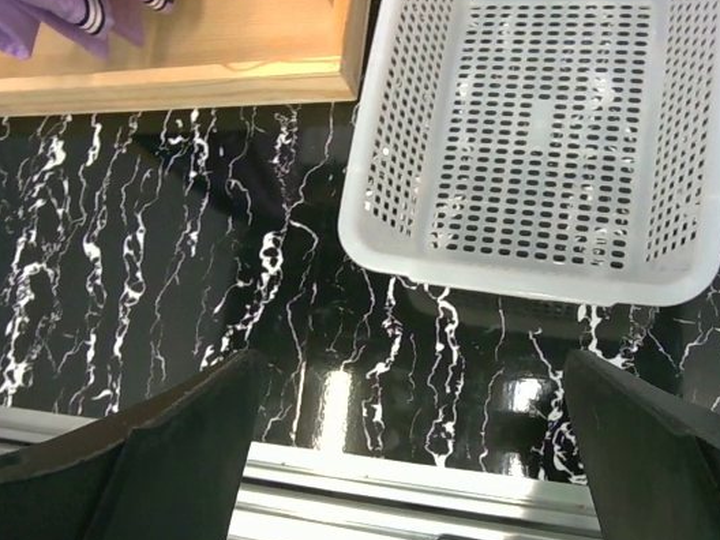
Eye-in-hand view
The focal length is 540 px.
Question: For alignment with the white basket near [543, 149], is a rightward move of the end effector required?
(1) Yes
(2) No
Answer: 1

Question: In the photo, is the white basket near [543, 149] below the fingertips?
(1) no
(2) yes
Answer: 1

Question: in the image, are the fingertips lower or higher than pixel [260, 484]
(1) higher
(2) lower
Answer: 1

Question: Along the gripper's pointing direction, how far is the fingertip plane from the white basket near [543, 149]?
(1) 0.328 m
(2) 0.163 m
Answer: 1

